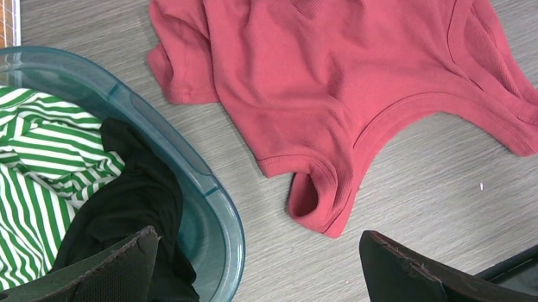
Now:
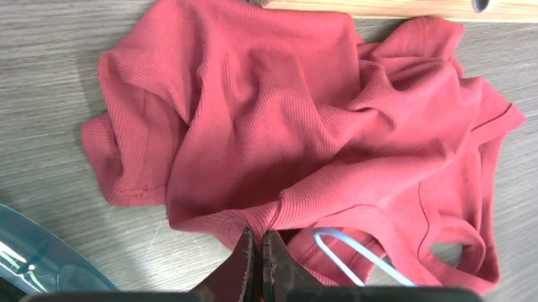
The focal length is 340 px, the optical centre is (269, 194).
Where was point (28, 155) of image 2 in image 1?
[118, 75]
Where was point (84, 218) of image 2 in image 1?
hidden
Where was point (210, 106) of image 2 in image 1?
[217, 17]
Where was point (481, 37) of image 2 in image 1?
out of view
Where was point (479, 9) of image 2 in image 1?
out of view
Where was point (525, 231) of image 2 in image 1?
out of view
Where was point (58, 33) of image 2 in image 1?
out of view
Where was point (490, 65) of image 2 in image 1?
out of view
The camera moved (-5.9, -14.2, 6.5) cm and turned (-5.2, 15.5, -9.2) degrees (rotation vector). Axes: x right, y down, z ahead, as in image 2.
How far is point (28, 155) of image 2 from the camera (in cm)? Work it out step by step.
Match in image 1: (118, 75)
Lens distortion: small
With the camera's turn undone = (118, 75) rotated by (5.2, -15.5, 9.2) degrees = (10, -23)
Shift in y = -23 − 155 = -178 px
Pixels from centre = -23 − 194 = -217 px
Depth = (focal length × move down − pixels from centre × move ahead) / shift = (340 × (-14.2) − (-217) × 6.5) / (-178) = (-4828 − (-1410.5)) / (-178) = -3417.5 / (-178) = 19.2 cm
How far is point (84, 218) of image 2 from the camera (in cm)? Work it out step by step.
Match in image 1: hidden, so can't triangulate
Depth by eye ≈ 21.0 cm
